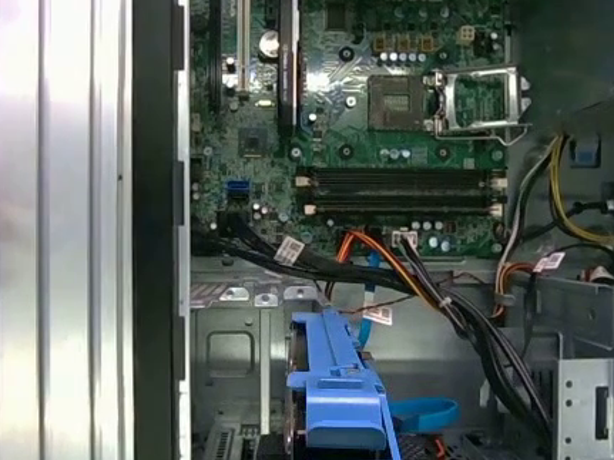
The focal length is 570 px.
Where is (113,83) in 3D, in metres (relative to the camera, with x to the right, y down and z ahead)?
(-0.152, -0.115, 0.442)

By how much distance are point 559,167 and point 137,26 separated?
1.033ft

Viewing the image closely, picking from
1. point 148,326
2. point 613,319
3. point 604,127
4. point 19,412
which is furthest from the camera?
point 19,412

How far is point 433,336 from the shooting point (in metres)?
0.457

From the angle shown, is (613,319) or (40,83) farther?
(40,83)

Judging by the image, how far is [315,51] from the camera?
1.426 feet

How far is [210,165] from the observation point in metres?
0.425

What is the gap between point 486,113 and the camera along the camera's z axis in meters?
0.442

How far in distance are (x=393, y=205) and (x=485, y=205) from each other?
0.070m

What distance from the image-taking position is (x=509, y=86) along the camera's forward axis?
0.425m

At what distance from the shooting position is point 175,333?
27.4 centimetres

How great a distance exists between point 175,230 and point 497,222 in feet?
0.874

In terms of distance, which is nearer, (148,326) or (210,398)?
(148,326)

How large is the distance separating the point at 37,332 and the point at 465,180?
351 mm

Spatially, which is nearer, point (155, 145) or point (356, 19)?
point (155, 145)

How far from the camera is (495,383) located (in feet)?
1.114

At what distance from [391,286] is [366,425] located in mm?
266

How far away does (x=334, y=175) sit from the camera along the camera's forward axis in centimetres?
42.6

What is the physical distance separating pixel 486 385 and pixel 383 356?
88 mm

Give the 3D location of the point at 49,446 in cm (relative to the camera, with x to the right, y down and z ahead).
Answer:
(-20.3, 17.1, 43.5)

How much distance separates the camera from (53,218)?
0.437 metres

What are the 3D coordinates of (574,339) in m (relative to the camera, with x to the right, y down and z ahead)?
(0.161, 0.066, 0.339)

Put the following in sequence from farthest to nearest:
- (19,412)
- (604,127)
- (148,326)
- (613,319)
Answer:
(19,412), (604,127), (613,319), (148,326)
